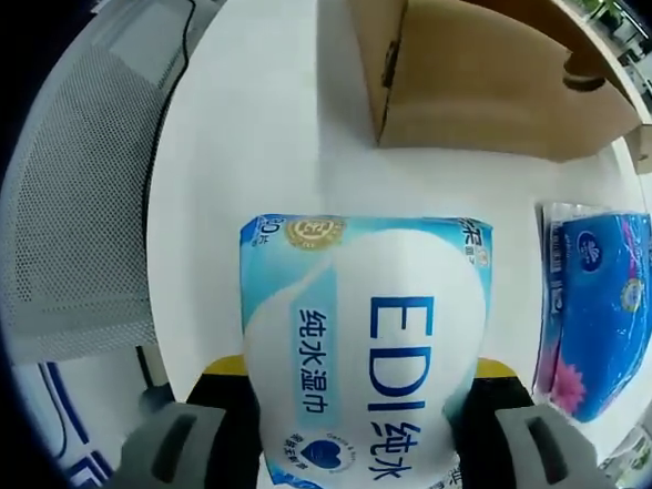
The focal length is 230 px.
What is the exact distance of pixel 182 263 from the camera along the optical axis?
5.20 inches

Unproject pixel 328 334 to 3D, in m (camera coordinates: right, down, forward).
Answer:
(0.000, 0.024, 0.060)

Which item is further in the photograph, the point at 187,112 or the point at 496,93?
the point at 187,112

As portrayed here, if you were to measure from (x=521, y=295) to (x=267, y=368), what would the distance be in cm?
14.0

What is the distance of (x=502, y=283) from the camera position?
4.07 inches

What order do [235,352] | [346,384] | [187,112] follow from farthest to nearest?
[187,112]
[235,352]
[346,384]

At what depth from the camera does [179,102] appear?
0.489 feet

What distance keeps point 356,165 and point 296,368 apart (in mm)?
102

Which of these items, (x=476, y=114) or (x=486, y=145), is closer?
(x=476, y=114)

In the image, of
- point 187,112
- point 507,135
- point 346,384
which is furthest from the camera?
point 187,112

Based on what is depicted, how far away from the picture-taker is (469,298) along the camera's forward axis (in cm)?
5.7

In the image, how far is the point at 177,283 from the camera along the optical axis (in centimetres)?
13.2

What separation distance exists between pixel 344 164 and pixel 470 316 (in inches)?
3.83

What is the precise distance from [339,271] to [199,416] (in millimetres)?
66

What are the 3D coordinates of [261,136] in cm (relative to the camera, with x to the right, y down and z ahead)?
(-4.2, -6.7, 13.1)

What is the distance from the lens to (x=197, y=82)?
14.8 cm

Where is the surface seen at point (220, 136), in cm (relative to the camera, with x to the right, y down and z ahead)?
(-7.4, -7.3, 13.6)

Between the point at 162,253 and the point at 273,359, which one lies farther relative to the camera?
the point at 162,253

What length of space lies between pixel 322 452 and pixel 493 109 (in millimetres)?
148

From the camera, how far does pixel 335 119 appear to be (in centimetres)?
12.5

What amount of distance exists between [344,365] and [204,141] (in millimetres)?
161

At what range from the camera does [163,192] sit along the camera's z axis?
140 millimetres

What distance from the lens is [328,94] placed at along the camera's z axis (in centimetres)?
12.7
